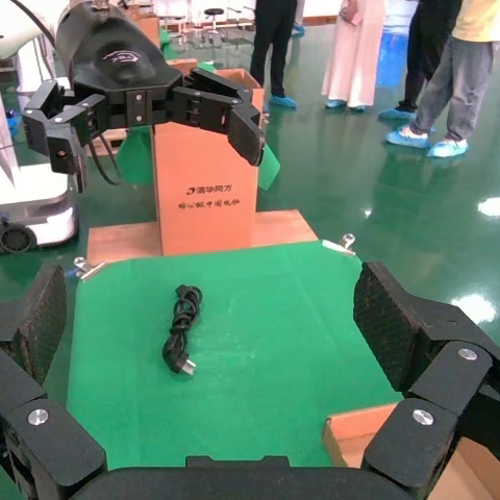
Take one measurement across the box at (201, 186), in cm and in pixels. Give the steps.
Real span ≈ 40.7 cm
Endpoints: (156, 189), (256, 184)
Span in the image = √((256 - 156)² + (189 - 184)²) = 100 px
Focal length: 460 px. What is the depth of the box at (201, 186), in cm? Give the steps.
Distance = focal length · real span / span in the image = 460 · 40.7 / 100 = 187.2 cm
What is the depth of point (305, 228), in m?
2.38
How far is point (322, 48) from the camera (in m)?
5.66
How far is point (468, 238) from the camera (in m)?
2.34
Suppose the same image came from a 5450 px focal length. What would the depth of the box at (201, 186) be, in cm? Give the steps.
Distance = focal length · real span / span in the image = 5450 · 40.7 / 100 = 2218.2 cm
